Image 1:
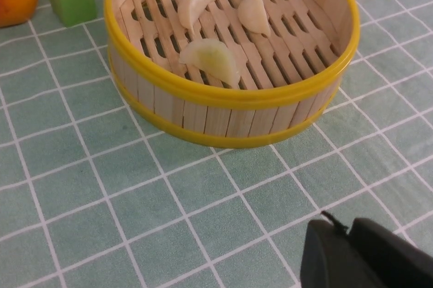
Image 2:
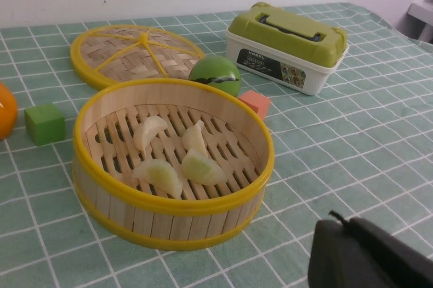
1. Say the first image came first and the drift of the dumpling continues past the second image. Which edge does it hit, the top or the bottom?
the bottom
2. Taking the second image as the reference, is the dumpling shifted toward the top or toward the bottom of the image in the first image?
toward the top
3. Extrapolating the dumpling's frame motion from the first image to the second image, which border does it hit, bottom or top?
bottom
